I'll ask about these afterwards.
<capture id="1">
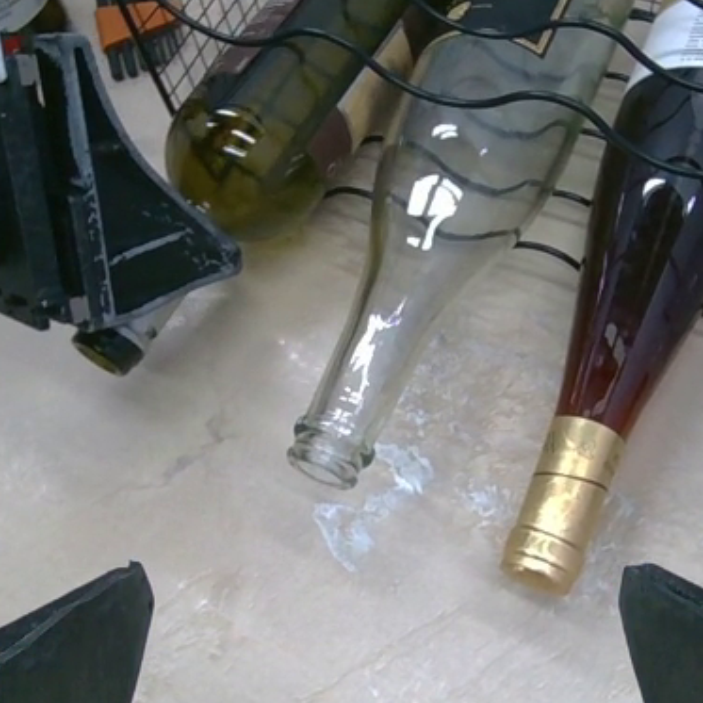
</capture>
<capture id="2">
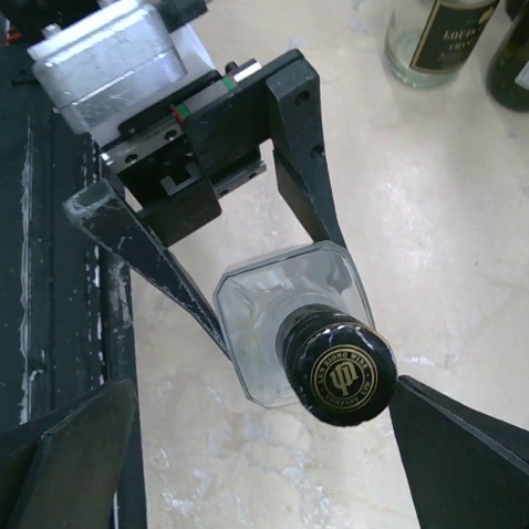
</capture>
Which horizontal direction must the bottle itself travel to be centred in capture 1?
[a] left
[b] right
a

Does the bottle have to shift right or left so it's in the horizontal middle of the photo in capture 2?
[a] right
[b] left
b

